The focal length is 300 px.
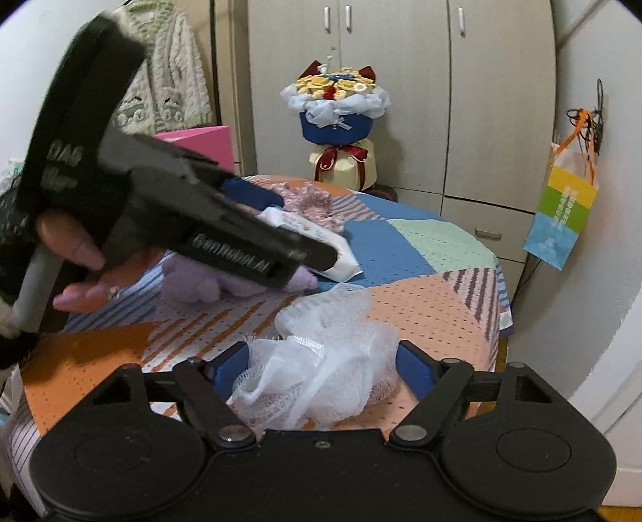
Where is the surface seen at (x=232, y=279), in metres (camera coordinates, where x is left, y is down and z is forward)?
(0.064, 0.000, 0.211)

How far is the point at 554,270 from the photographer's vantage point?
0.637 m

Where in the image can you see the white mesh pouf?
(321, 361)

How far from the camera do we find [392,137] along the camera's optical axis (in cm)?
86.7

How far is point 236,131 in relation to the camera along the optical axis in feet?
3.871

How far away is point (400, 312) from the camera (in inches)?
8.37

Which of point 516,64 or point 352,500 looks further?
point 516,64

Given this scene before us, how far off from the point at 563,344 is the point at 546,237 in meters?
0.230

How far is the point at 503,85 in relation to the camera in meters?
0.629

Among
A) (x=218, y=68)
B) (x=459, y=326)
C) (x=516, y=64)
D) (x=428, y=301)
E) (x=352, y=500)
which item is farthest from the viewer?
(x=218, y=68)

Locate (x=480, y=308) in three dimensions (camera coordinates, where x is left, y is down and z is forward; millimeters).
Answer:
(-128, 24, 216)

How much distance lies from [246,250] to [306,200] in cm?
17.2

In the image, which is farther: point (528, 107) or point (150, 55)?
point (150, 55)

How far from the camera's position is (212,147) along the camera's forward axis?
0.333 meters

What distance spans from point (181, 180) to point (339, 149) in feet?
2.313

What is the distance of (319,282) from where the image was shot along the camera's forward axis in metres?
0.238

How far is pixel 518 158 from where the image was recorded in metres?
0.731

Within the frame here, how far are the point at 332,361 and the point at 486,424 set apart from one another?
7.1 cm
